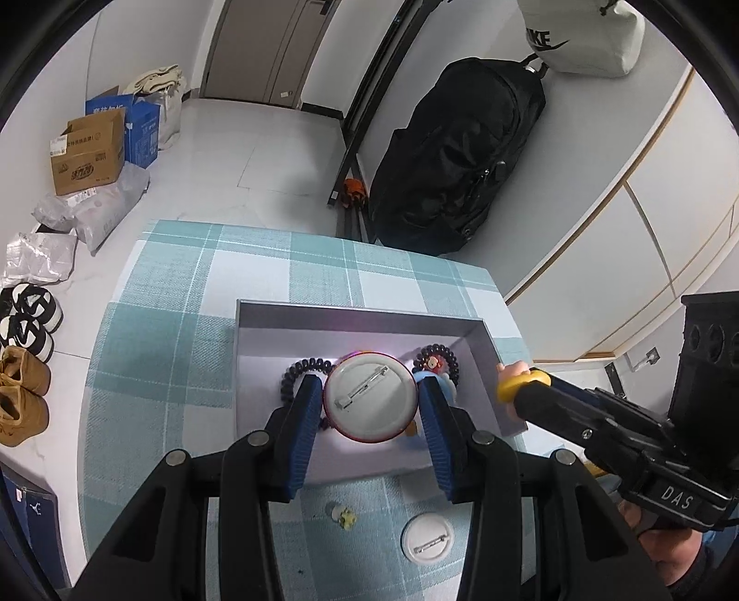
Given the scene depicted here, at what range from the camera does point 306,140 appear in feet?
4.772

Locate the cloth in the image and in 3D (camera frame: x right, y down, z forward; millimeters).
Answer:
(185, 333), at (-134, 13, 177)

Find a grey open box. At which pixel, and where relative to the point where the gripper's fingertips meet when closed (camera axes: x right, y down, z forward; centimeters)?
(259, 356), offset (-7.8, -0.6, 6.0)

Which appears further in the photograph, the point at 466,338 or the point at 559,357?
the point at 559,357

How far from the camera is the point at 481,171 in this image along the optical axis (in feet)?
1.276

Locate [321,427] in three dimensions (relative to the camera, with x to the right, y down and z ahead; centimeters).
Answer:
(-3.2, 7.4, 17.7)

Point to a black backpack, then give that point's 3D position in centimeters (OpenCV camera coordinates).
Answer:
[448, 153], at (12.8, -25.9, 39.0)

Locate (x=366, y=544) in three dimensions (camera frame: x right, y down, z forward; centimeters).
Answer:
(-0.2, 14.7, 13.9)

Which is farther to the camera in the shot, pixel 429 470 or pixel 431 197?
pixel 431 197

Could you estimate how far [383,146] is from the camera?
1.003 meters

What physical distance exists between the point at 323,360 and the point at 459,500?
0.501 ft

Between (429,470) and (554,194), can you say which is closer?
(429,470)

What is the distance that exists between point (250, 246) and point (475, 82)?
429 mm

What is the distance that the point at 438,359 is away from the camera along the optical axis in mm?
225

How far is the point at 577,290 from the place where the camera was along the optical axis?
1.594 feet

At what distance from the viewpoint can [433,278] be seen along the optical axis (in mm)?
333

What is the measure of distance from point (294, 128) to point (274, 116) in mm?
262

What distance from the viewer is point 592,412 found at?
90 mm

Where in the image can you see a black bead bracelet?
(300, 370)

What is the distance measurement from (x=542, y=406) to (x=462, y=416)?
0.049 meters

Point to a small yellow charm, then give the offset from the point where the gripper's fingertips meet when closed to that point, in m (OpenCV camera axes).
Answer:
[347,516], offset (-0.013, 0.090, 0.014)

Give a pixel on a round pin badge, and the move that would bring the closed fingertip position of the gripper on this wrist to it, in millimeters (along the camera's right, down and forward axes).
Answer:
(370, 398), offset (1, 1, -11)

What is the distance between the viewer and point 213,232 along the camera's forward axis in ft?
0.797
